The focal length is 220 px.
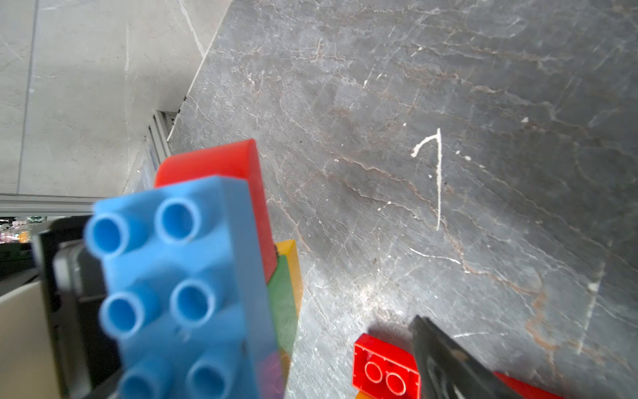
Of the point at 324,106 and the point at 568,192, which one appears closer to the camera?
the point at 568,192

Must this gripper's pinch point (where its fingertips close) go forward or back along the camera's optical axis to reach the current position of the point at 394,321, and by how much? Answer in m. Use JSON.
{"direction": "forward", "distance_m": 0.083}

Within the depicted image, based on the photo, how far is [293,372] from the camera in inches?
9.30

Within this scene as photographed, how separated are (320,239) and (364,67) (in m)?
0.154

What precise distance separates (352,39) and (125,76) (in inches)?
17.12

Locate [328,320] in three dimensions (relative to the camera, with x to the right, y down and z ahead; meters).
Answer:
(0.020, 0.108, 0.214)

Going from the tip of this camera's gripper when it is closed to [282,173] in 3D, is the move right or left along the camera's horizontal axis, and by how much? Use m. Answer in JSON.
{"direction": "left", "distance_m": 0.029}

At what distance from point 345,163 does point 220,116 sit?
224 mm

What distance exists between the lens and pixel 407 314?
6.80 inches

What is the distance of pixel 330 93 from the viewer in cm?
22.0

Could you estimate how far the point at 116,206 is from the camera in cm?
4.8

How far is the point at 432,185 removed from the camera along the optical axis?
0.165 meters

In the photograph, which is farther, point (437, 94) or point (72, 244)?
point (437, 94)

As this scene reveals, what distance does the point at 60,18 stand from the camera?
0.323 m

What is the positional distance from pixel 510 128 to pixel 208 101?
1.224 feet

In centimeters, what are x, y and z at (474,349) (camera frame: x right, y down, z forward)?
(11.1, 9.2, 14.8)

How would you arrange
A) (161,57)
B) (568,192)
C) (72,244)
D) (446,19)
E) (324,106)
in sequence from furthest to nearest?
(161,57) > (324,106) > (446,19) > (568,192) > (72,244)

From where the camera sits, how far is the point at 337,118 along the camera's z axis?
21.5 centimetres

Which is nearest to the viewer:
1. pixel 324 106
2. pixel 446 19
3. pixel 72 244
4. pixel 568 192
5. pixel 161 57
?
pixel 72 244

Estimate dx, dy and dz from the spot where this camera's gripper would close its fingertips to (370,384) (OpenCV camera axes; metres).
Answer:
(0.047, 0.078, 0.071)

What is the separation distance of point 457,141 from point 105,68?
54.2 centimetres

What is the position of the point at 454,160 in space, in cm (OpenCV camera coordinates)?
(10.4, -2.6, 15.8)

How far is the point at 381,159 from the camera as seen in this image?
188 millimetres

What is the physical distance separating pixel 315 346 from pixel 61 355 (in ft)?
0.607

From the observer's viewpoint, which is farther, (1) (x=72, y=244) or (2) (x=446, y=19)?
(2) (x=446, y=19)

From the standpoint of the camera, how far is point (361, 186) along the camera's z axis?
19.8 centimetres

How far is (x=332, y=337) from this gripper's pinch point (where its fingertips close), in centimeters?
13.7
